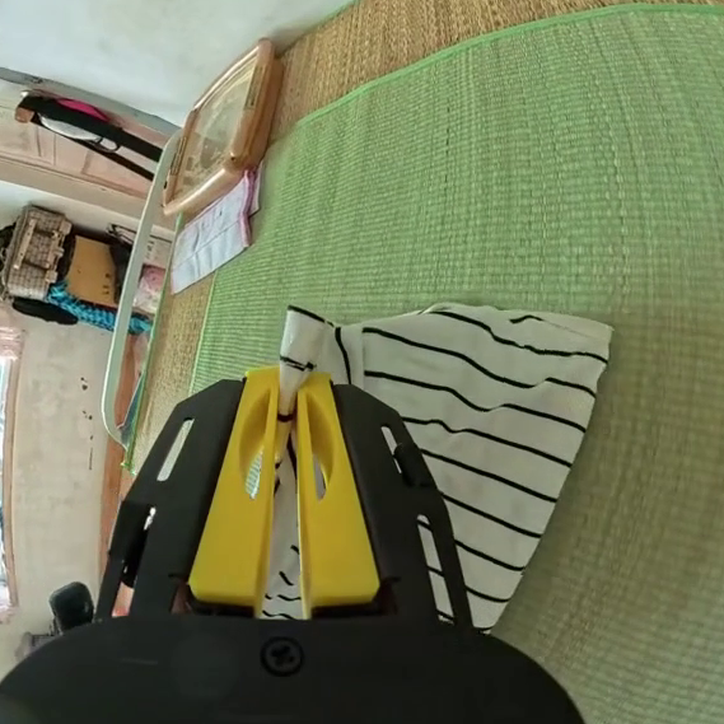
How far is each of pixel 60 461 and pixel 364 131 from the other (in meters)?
3.87

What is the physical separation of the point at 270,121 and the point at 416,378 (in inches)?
28.71

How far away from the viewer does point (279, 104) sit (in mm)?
720

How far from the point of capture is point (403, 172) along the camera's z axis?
45.7 centimetres

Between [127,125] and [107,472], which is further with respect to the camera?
[107,472]

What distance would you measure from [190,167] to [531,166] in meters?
0.91

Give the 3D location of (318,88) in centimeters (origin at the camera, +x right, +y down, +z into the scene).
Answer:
(-6.1, -57.5, 62.1)

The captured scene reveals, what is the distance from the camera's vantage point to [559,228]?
0.32 metres

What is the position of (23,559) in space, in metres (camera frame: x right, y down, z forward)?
(-3.447, 2.098, 2.206)

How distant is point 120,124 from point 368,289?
136.1 centimetres

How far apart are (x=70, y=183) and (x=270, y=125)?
1.92 metres

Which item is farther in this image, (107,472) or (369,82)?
(107,472)

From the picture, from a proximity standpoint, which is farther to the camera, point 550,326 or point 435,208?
point 435,208

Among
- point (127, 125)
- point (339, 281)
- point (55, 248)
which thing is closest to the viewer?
point (339, 281)

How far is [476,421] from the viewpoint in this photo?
33.2cm

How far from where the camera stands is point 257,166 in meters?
0.73

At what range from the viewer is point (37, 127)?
976mm

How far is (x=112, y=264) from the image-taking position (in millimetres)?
2261

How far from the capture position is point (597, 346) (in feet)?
0.92

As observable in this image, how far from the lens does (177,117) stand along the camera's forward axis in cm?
104.0

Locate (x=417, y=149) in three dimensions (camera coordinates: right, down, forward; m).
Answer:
(0.088, -0.290, 0.446)

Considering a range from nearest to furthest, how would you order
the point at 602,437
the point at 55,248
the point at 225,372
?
the point at 602,437
the point at 225,372
the point at 55,248

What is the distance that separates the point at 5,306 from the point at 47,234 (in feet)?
3.42
